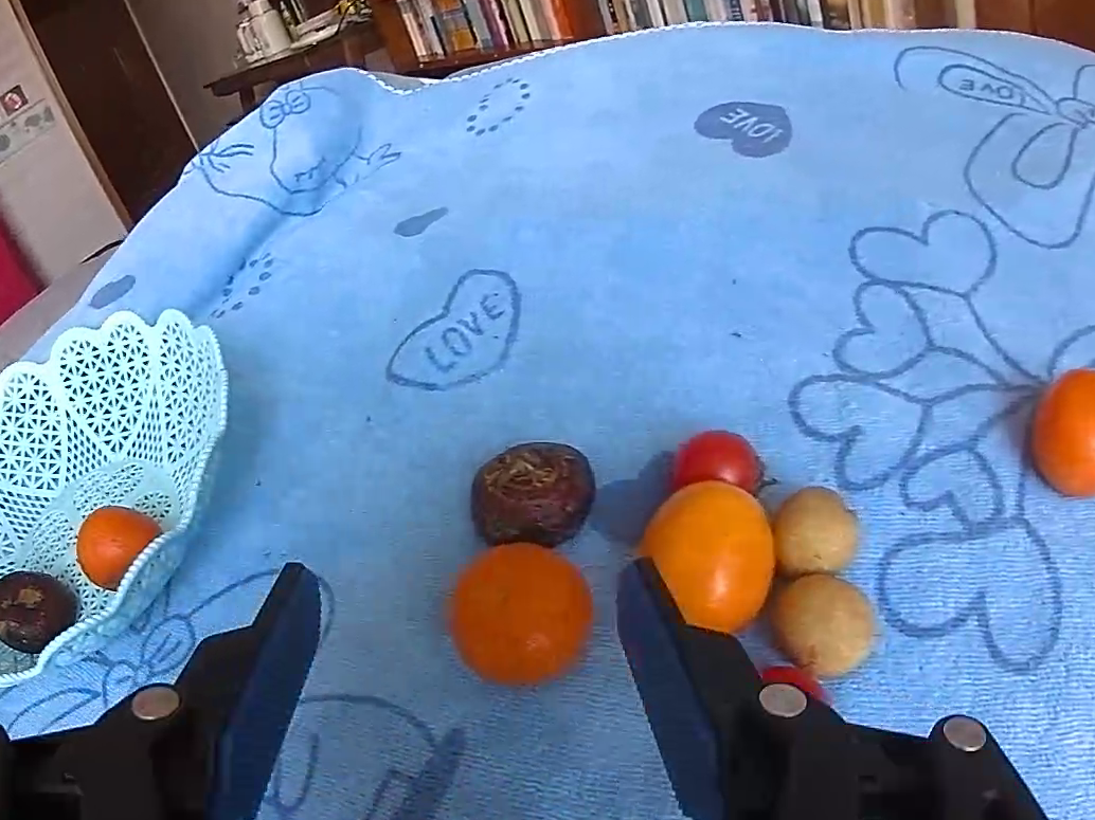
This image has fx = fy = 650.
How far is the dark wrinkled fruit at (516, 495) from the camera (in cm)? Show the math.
Actual span: about 3.9 cm
Edge pixels: (470, 495), (595, 495)
Apparent span = 595 - 470 = 125 px
Distance from the camera = focal length * actual span / apparent span = 650 * 3.9 / 125 = 20.3 cm
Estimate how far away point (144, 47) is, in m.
4.49
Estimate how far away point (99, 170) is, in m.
3.07
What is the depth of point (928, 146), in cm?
28.0
